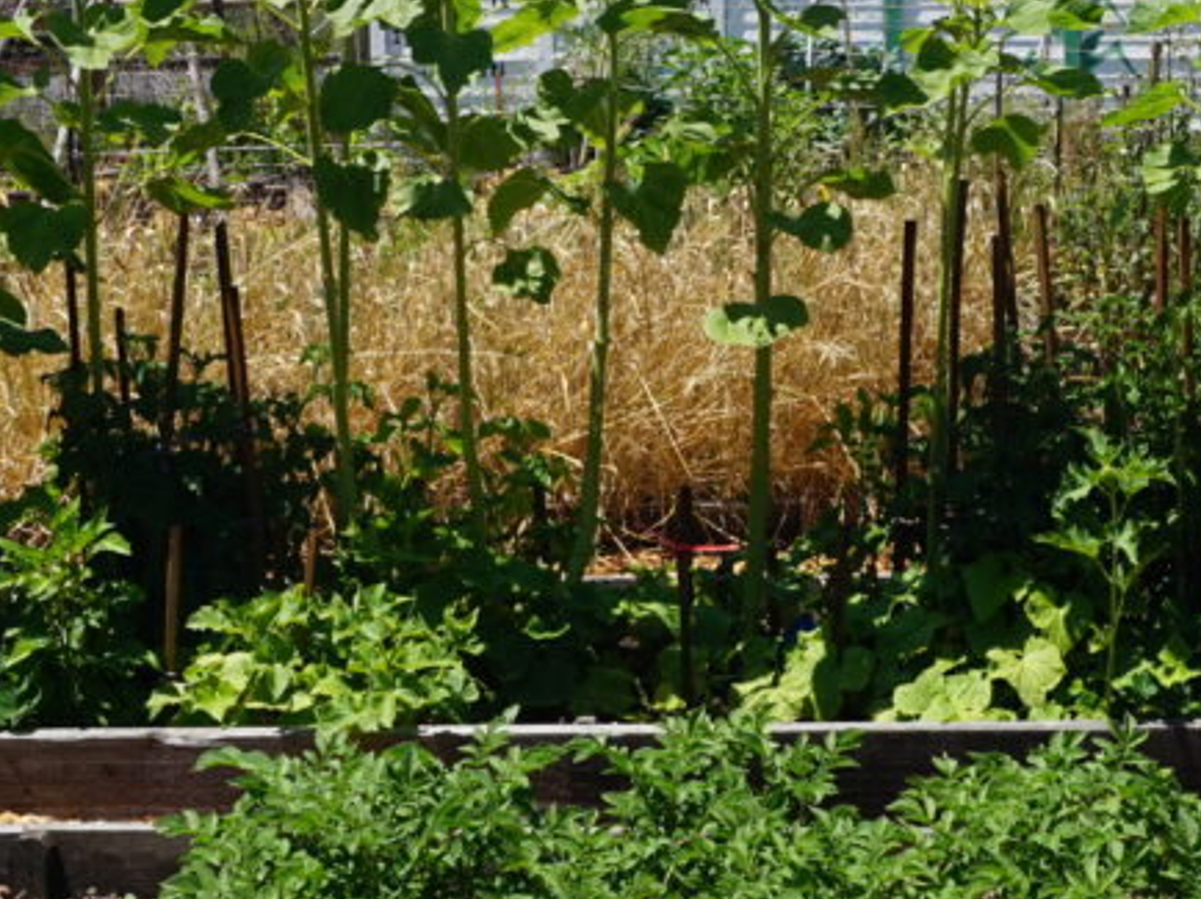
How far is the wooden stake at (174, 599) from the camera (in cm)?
485.7
